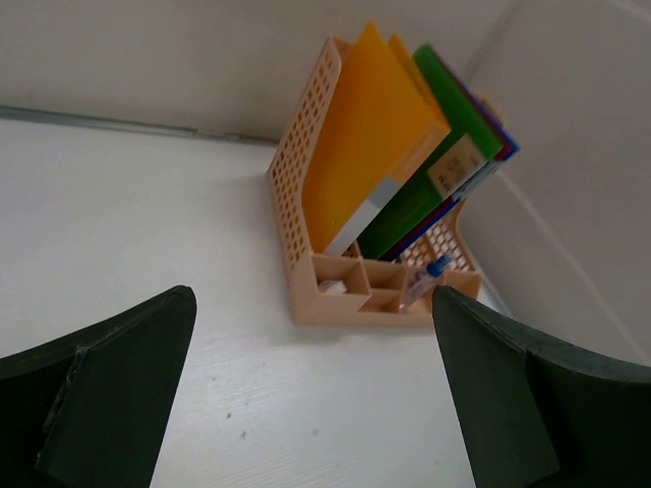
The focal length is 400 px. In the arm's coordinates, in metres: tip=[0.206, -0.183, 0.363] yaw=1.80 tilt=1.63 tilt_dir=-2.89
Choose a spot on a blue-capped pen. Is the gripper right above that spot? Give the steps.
Blue-capped pen: at (425, 280)
Where the gripper would land: below the image
Error right in the image ≈ 0.269 m
Error up in the image ≈ 0.267 m
Image right, in the arm's axes = (cos(yaw), sin(yaw)) = (cos(1.80), sin(1.80)) = (-0.227, 0.974)
Image up, in the arm's axes = (-sin(yaw), cos(yaw)) = (-0.974, -0.227)
Move = error right · image right + error up · image up = 0.269 · (-0.227, 0.974) + 0.267 · (-0.974, -0.227) = (-0.321, 0.201) m
Target = tip + move = (0.206, -0.183) + (-0.321, 0.201) = (-0.115, 0.018) m
Length of the move = √((-0.321)² + 0.201²) = 0.379 m
Lined up (within 0.02 m)? 0.379 ≥ 0.02, so no
